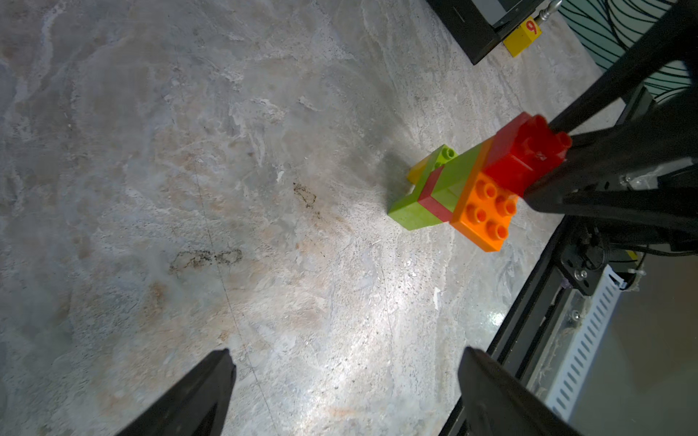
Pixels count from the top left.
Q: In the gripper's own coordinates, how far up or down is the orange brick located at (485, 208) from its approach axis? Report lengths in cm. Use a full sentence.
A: In the end effector's frame, the vertical correction needed to align with the orange brick located at (485, 208) is 2.7 centimeters up.
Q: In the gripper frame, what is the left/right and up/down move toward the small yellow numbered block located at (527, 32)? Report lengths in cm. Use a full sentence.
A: The sideways and vertical offset from the gripper's axis to the small yellow numbered block located at (527, 32) is 24.7 centimeters right and 15.3 centimeters up.
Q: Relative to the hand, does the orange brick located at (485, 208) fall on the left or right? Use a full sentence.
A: To line up with the orange brick located at (485, 208), the gripper must shift right.
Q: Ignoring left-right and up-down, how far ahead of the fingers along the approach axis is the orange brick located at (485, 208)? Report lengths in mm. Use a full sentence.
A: In the pointing direction, the distance still to close between the jaws and the orange brick located at (485, 208) is 77 millimeters.
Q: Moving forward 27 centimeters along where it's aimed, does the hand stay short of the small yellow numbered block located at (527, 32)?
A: yes
